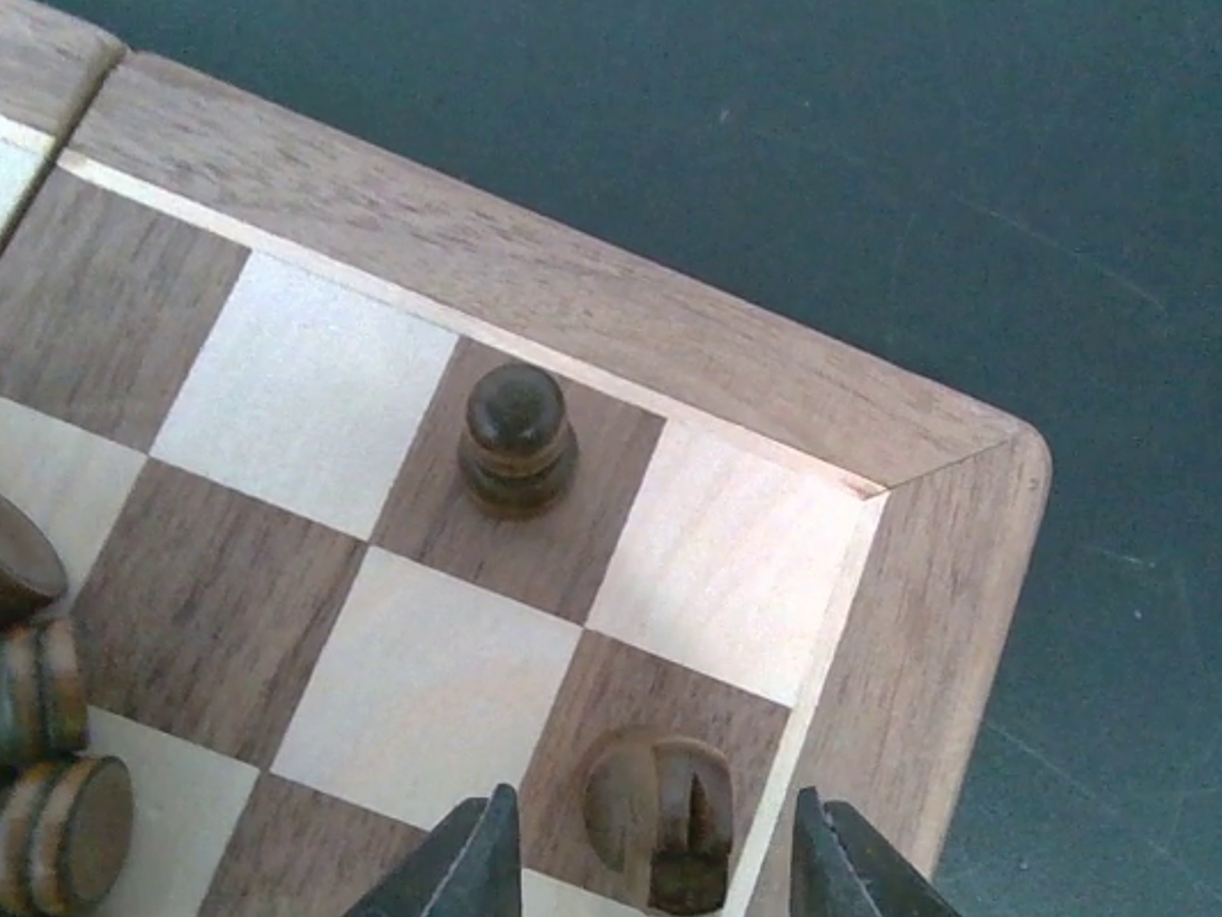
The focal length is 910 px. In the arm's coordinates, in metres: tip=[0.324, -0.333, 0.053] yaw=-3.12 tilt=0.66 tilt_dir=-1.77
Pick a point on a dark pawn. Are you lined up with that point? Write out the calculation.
Dark pawn: at (35, 842)
Spot straight below the gripper: (659, 848)
Gap right in the picture: about -0.064 m
Gap up in the picture: about 0.000 m
Picture right, in the arm's axes = (cos(yaw), sin(yaw)) = (cos(-3.12), sin(-3.12)) = (-1.000, -0.022)
Picture up, in the arm's axes = (-sin(yaw), cos(yaw)) = (0.022, -1.000)
Move = gap right * picture right + gap up * picture up = -0.064 * (-1.000, -0.022) + 0.000 * (0.022, -1.000) = (0.064, 0.001) m
New position = tip + move = (0.324, -0.333) + (0.064, 0.001) = (0.388, -0.332) m
Distance to move = sqrt(0.064^2 + 0.001^2) = 0.064 m
Lined up (within 0.02 m)? 0.064 >= 0.02, so no
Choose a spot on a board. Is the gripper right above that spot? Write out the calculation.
Board: at (233, 325)
Spot straight below the gripper: (659, 848)
Gap right in the picture: about -0.055 m
Gap up in the picture: about 0.063 m
Picture right, in the arm's axes = (cos(yaw), sin(yaw)) = (cos(-3.12), sin(-3.12)) = (-1.000, -0.022)
Picture up, in the arm's axes = (-sin(yaw), cos(yaw)) = (0.022, -1.000)
Move = gap right * picture right + gap up * picture up = -0.055 * (-1.000, -0.022) + 0.063 * (0.022, -1.000) = (0.056, -0.062) m
New position = tip + move = (0.324, -0.333) + (0.056, -0.062) = (0.380, -0.395) m
Distance to move = sqrt(0.056^2 + (-0.062)^2) = 0.084 m
Lined up (within 0.02 m)? 0.084 >= 0.02, so no
